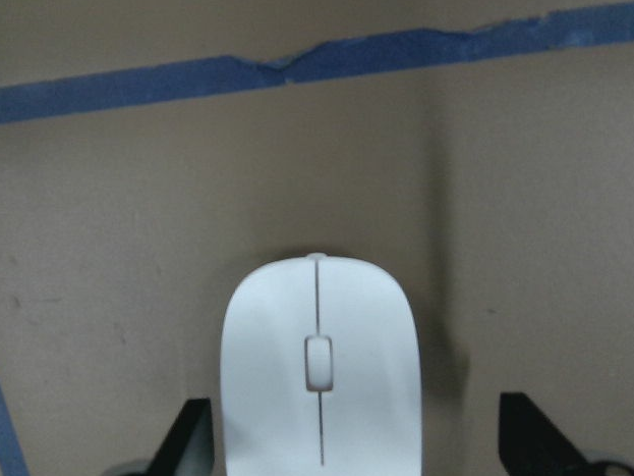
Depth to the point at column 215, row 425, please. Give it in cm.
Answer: 16.5 centimeters.
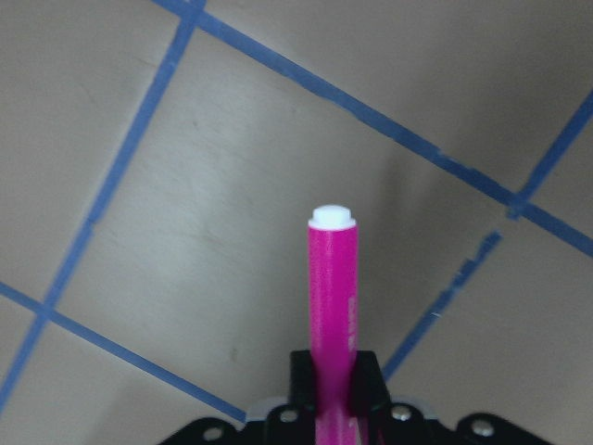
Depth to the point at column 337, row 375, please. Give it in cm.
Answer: 14.8 centimeters.
